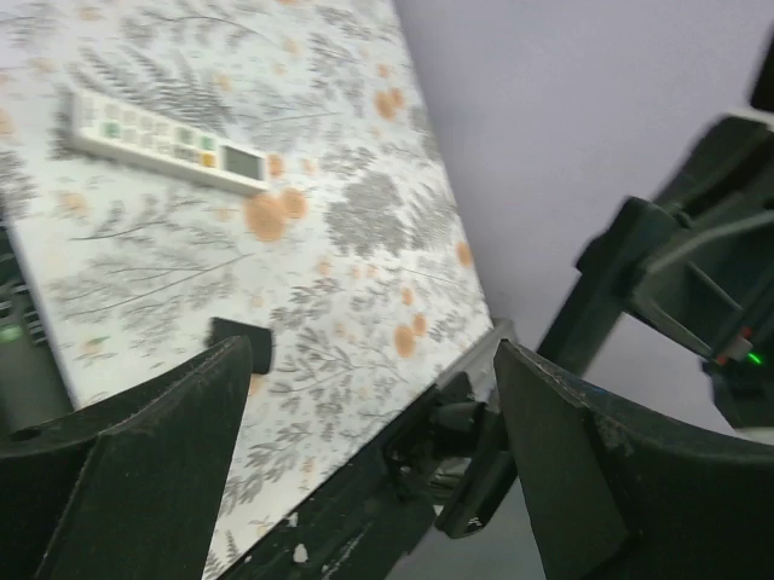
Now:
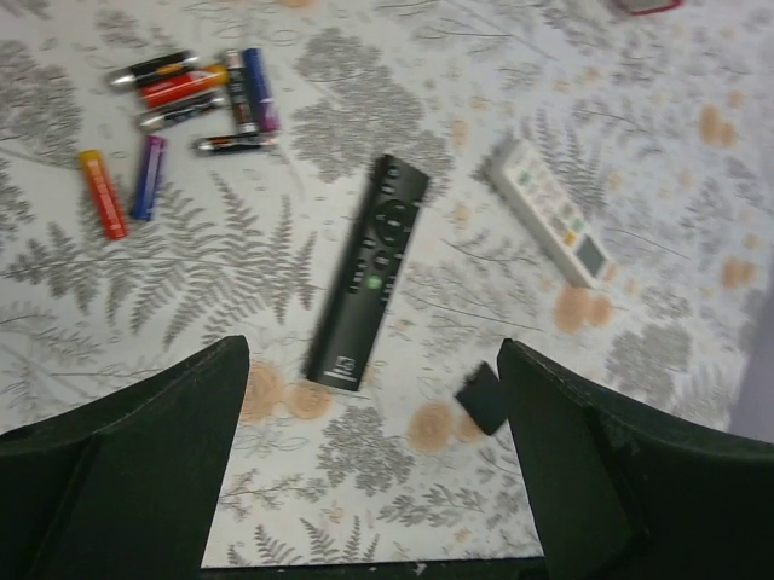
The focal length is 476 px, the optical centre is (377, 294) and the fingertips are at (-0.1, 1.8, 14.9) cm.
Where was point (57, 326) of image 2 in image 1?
out of view
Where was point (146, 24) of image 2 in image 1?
out of view
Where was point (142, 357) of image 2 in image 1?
out of view
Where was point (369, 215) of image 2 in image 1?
out of view
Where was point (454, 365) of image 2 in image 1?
[184, 342]
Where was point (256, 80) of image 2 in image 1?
out of view
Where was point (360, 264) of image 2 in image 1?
out of view
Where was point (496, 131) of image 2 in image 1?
[45, 96]
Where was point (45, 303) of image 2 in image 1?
out of view
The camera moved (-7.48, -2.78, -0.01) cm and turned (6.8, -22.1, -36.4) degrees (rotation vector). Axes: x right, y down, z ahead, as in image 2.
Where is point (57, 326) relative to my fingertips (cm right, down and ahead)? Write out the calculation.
Match in image 1: out of view, so can't triangulate
Depth ≈ 23.4 cm
Right of the camera ≈ -16.0 cm
Down from the camera ≈ 1.6 cm
From the fingertips = (right, down, depth) − fingertips = (-16.0, 1.6, 23.4) − (-0.1, 1.8, 14.9) = (-15.9, -0.2, 8.5) cm
Between the fingers? no
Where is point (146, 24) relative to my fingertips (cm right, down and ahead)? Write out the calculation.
Match in image 1: out of view, so can't triangulate
Depth ≈ 23.4 cm
Right of the camera ≈ -11.5 cm
Down from the camera ≈ -13.5 cm
From the fingertips = (right, down, depth) − fingertips = (-11.5, -13.5, 23.4) − (-0.1, 1.8, 14.9) = (-11.4, -15.3, 8.5) cm
Between the fingers? no
